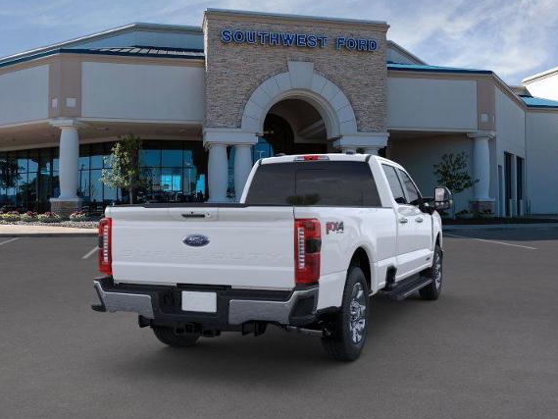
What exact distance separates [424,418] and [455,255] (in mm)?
11636

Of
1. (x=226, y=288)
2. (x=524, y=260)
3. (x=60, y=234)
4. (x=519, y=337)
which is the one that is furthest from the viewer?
(x=60, y=234)

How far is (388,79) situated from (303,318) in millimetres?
28069

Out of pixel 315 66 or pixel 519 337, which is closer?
pixel 519 337

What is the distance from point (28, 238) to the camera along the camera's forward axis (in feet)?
69.0

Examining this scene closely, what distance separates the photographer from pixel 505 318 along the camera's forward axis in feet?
24.2

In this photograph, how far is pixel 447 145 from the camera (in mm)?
34381

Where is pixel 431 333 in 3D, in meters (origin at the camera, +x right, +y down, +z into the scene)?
(1.70, 1.38, 6.60)

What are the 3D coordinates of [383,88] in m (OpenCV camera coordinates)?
(5.29, -6.08, 29.77)

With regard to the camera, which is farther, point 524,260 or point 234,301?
point 524,260

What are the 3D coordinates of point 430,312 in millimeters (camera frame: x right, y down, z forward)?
(2005, 1367, 7822)

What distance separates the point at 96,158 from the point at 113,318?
30.8m

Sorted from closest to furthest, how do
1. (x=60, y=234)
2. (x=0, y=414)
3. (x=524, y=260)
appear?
(x=0, y=414)
(x=524, y=260)
(x=60, y=234)

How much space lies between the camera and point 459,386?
4.71 metres

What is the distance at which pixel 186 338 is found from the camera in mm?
5956

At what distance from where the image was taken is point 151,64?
2918cm

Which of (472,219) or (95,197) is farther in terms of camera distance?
(95,197)

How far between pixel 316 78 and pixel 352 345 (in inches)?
977

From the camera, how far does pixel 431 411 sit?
4130 millimetres

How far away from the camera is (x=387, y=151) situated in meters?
38.3

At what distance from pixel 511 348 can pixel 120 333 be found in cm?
418

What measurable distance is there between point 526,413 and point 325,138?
33.0 metres

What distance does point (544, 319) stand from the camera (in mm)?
7301
